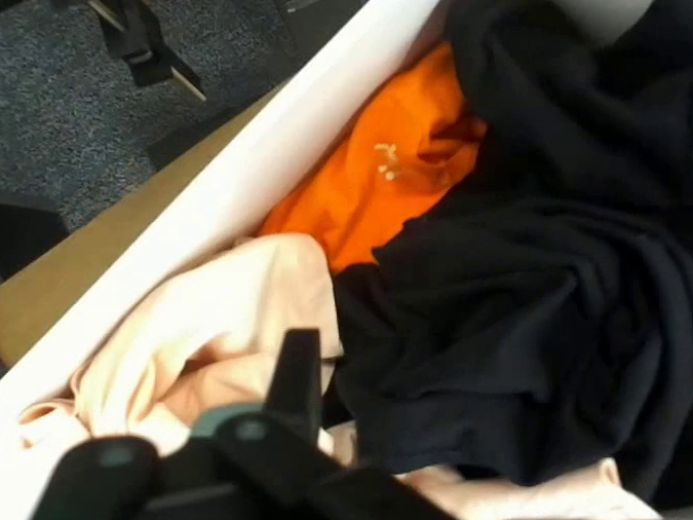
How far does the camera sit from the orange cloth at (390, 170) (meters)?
Roughly 0.445 meters.
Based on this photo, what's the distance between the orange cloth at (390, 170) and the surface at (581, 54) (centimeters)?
Roughly 13.3 centimeters.
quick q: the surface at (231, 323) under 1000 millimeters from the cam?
Yep.
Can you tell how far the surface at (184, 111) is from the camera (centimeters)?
Roughly 119.4 centimeters.
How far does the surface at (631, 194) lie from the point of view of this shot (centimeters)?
Roughly 32.6 centimeters.
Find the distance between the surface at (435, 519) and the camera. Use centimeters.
Roughly 8.8 centimeters.
